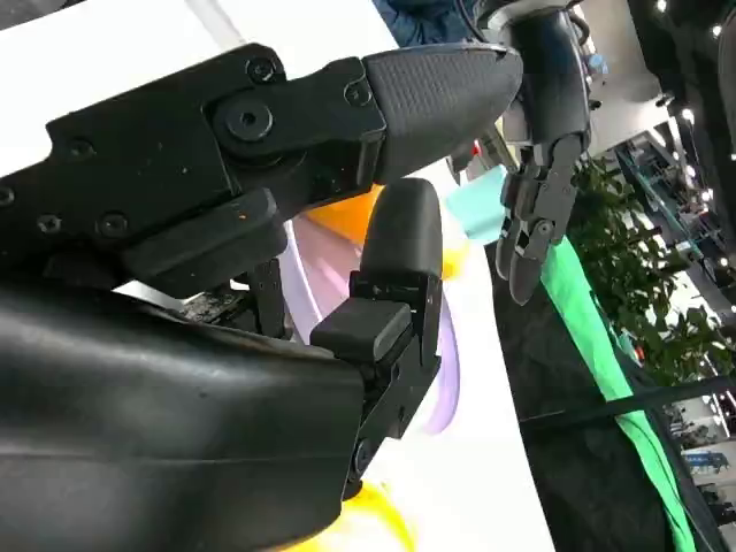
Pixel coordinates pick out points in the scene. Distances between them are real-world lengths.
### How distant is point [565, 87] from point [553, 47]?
2.4 centimeters

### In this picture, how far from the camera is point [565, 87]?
25.3 centimeters

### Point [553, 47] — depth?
25.2 centimeters

